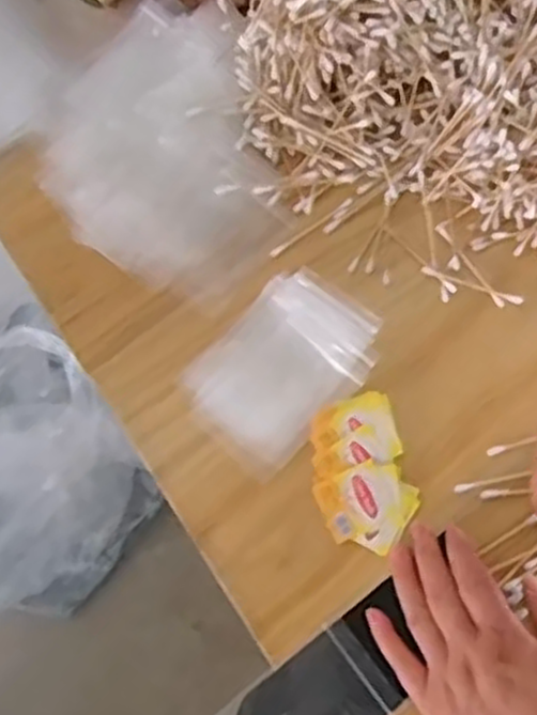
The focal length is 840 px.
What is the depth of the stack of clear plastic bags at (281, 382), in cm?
56.0
